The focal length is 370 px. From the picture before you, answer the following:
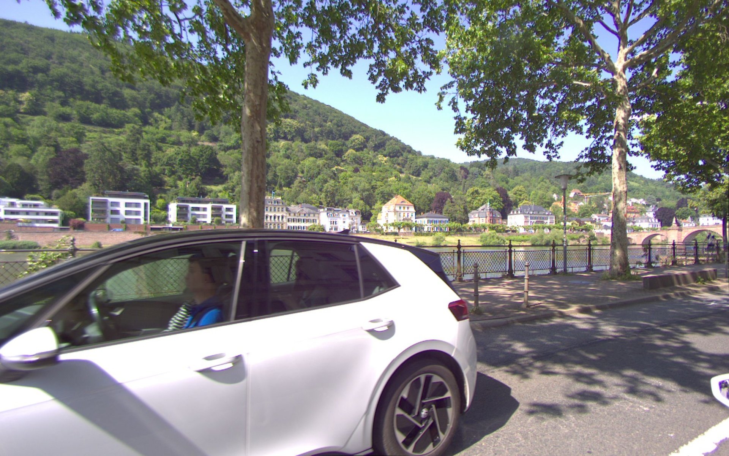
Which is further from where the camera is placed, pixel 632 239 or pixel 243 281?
pixel 632 239

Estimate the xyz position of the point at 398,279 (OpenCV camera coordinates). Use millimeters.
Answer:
(255, 382, 3032)

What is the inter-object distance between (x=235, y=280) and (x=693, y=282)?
13128 mm

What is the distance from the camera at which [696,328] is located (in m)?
5.93

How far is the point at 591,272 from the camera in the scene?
13.7 m

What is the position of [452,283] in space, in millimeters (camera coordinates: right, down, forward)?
(639, 381, 2802)

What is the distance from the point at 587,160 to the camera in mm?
18249

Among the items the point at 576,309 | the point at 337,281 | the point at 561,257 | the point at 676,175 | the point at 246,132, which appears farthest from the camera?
the point at 676,175

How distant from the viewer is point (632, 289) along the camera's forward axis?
31.7ft

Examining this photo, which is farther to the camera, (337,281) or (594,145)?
(594,145)

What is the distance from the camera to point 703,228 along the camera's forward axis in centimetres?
3084

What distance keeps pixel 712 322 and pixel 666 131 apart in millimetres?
11830

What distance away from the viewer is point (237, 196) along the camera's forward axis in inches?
265

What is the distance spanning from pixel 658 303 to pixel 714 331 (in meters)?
2.55

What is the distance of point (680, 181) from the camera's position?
2515cm

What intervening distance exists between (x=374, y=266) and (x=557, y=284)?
29.8ft

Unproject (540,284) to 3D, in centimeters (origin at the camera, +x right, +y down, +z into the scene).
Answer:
(494, 147, 1064)

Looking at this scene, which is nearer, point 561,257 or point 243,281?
point 243,281

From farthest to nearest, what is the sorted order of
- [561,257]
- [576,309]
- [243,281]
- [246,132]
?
[561,257] > [576,309] > [246,132] > [243,281]

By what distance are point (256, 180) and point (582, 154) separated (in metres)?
16.7

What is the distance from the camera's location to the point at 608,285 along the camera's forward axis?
10.5m

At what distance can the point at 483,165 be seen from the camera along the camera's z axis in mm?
16056

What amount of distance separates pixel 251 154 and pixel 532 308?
235 inches
